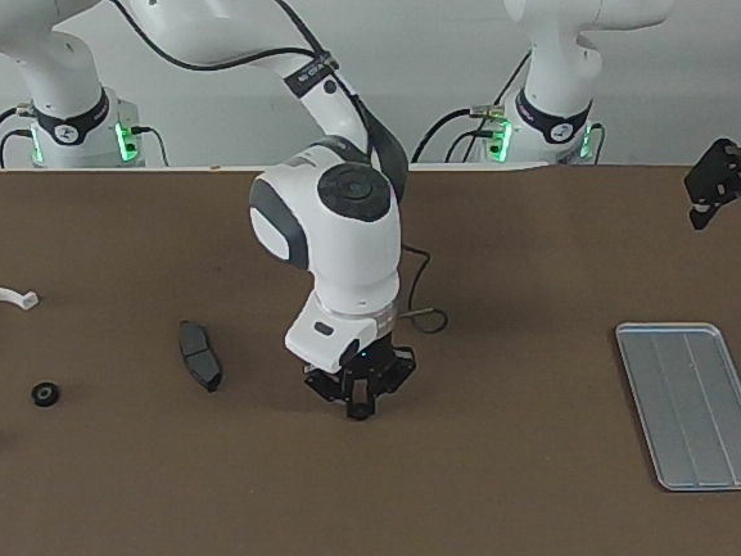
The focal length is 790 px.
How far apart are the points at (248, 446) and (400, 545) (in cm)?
21.6
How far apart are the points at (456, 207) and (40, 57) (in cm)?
65.7
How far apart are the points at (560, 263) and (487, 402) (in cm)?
26.7
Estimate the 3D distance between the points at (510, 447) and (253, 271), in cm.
43.0
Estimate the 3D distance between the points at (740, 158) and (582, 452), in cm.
41.9
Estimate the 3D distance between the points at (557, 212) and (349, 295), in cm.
55.4
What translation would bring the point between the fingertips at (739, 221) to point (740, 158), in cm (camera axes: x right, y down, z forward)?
-4.5, -4.3, -8.7
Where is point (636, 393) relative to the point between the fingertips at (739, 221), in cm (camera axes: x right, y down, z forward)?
-0.2, 19.0, 24.5
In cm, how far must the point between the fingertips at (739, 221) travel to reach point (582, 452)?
33.8
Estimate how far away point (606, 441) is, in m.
0.972
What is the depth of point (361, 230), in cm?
71.4
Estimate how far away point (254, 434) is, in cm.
97.1
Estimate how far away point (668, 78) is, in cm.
192.0
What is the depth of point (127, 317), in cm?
107.2
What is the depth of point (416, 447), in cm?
96.6
